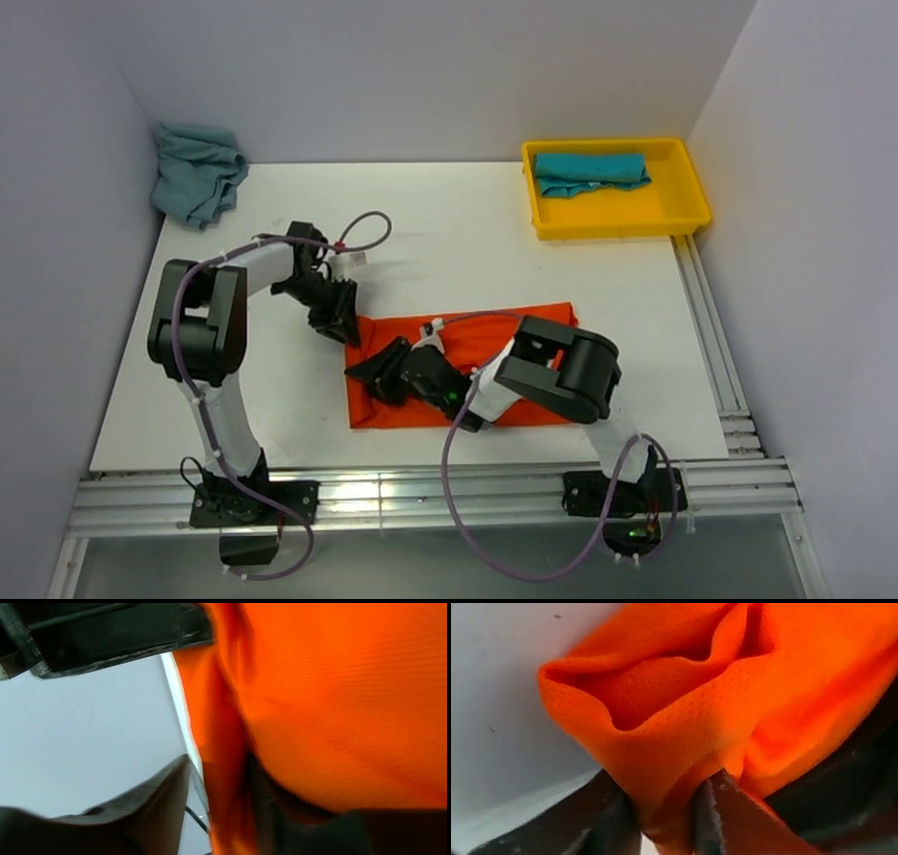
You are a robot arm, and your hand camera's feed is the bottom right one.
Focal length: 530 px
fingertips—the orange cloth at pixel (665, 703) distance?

roughly 3.3 centimeters

